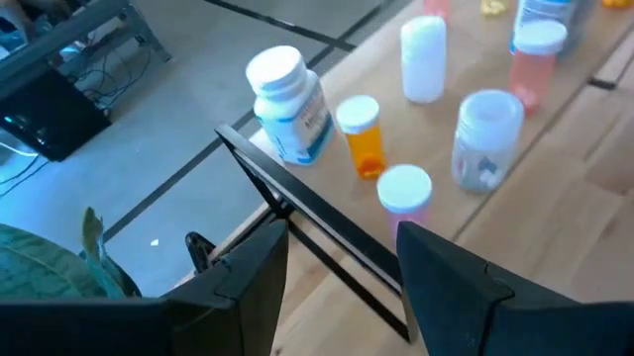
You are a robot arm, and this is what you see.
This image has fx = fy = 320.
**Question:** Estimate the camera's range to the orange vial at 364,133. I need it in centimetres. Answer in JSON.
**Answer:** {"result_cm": 20.0}

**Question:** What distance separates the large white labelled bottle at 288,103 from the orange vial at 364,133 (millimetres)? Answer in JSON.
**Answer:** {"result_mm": 56}

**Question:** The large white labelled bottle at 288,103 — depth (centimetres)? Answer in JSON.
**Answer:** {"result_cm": 21.7}

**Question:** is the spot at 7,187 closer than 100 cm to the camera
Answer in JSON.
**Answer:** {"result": false}

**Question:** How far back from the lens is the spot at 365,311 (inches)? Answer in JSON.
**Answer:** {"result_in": 13.1}

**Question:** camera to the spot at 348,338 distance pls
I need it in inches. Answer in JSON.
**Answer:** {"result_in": 12.6}

